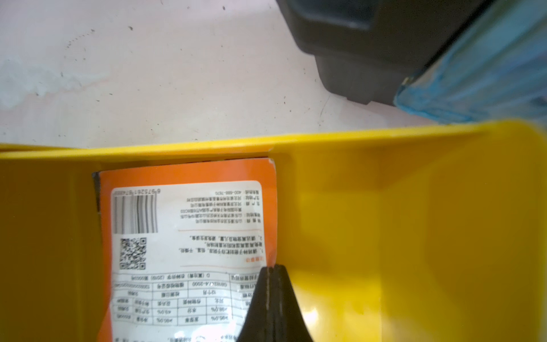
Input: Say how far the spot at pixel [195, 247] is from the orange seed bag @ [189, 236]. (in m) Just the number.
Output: 0.007
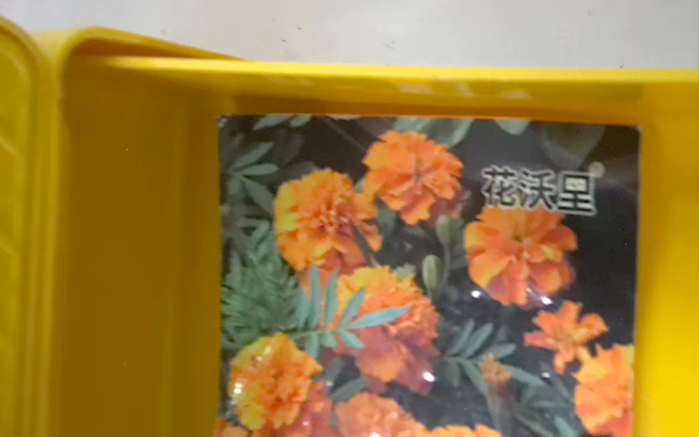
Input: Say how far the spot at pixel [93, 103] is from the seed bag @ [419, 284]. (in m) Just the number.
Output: 0.083
